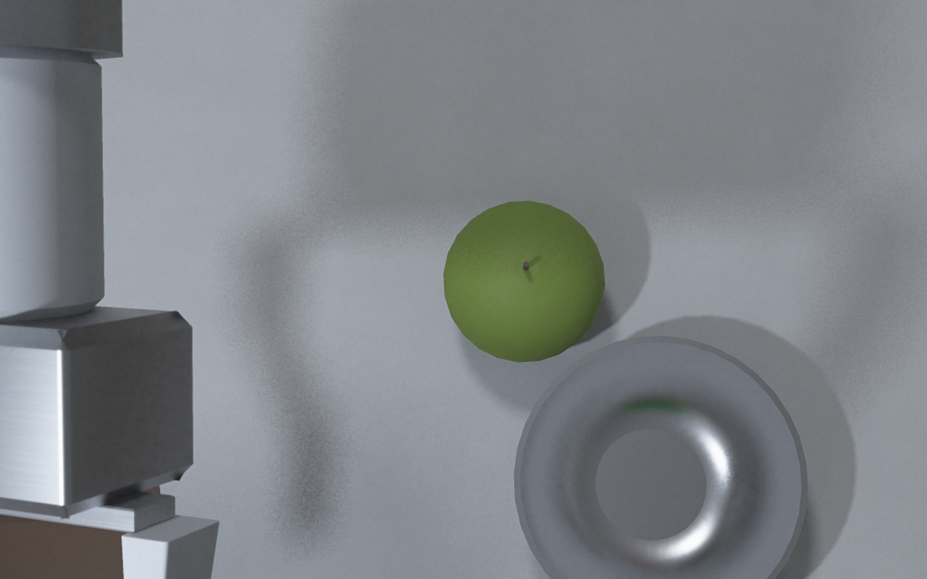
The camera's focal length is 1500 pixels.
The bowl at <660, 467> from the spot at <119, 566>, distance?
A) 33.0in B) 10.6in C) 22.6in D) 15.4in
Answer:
B) 10.6in
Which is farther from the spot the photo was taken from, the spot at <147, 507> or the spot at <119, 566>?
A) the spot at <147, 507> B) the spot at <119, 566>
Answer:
B) the spot at <119, 566>
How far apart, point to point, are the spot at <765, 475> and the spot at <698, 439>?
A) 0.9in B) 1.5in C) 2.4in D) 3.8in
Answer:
B) 1.5in
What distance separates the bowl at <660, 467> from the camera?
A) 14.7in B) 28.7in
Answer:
B) 28.7in
